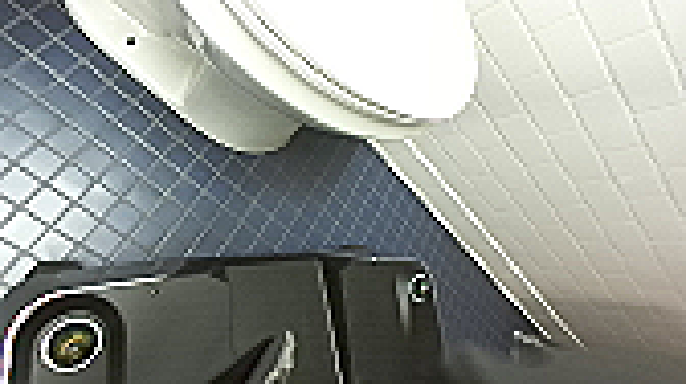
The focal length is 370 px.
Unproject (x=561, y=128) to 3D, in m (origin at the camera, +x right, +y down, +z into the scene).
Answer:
(0.486, -0.157, 0.789)

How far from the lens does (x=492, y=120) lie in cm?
85.6

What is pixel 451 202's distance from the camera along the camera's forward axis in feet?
3.79

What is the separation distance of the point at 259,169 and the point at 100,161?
0.32 metres

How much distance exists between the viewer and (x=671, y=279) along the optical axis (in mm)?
977

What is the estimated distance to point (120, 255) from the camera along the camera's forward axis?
67.4 cm

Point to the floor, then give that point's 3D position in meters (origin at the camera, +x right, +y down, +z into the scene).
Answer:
(100, 194), at (-0.436, -0.013, 0.669)

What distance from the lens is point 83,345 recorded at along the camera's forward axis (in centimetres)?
39.5

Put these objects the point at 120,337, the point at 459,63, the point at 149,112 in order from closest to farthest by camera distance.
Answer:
the point at 120,337, the point at 459,63, the point at 149,112

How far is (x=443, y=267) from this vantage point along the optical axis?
4.026ft

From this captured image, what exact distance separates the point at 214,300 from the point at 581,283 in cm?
118.9

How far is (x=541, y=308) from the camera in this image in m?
1.41

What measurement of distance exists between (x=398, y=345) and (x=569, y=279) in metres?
0.84

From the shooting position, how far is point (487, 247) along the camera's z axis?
1.25 m

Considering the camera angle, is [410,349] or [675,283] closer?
[410,349]

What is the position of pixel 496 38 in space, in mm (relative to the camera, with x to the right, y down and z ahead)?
(306, -313, 702)

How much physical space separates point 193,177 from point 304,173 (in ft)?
0.90

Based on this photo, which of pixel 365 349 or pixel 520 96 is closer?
pixel 365 349
